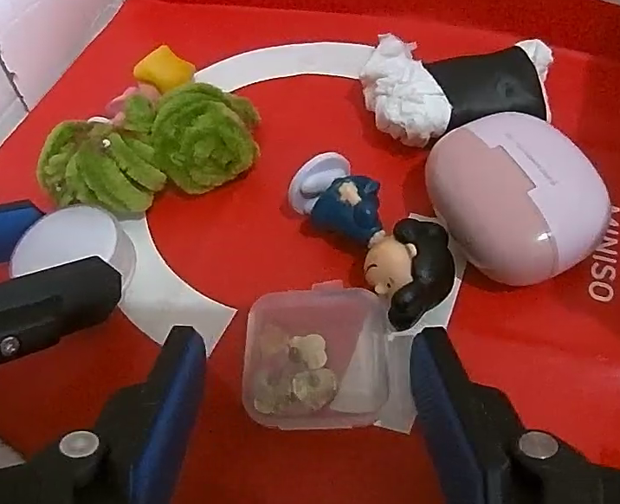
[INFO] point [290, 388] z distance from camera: 118 mm
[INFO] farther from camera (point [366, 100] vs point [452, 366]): point [366, 100]
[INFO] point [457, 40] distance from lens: 189 mm
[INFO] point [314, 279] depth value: 147 mm
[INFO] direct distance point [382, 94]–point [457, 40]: 55 mm
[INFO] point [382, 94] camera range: 161 mm
